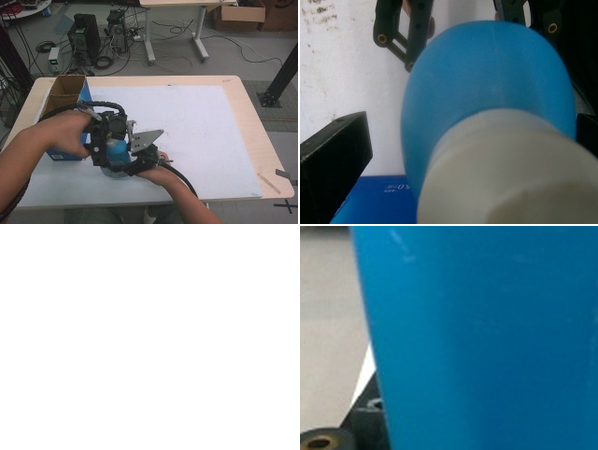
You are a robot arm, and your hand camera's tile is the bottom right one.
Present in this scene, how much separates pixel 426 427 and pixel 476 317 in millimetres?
19

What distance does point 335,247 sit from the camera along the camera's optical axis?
1985mm

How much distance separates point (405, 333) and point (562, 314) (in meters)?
0.018

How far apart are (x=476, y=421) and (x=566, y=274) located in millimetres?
22

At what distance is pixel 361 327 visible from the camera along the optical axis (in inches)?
58.42

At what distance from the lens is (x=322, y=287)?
171.4 centimetres

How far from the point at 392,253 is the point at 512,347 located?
1.6cm

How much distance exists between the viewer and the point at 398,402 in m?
0.059

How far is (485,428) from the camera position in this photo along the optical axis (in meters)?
0.055

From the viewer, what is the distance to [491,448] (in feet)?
0.185

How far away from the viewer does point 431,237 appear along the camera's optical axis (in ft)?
0.143

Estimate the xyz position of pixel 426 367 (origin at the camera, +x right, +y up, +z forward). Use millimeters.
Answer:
(-2, -3, 52)

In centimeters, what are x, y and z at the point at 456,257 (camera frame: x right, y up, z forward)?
(0.1, 0.8, 4.4)

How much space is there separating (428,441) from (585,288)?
0.030 meters

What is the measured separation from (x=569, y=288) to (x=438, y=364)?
0.058 feet

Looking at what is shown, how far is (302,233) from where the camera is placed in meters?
2.118

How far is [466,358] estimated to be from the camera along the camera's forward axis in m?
0.050

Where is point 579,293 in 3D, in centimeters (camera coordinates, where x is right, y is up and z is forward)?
(1.3, 0.5, 4.3)
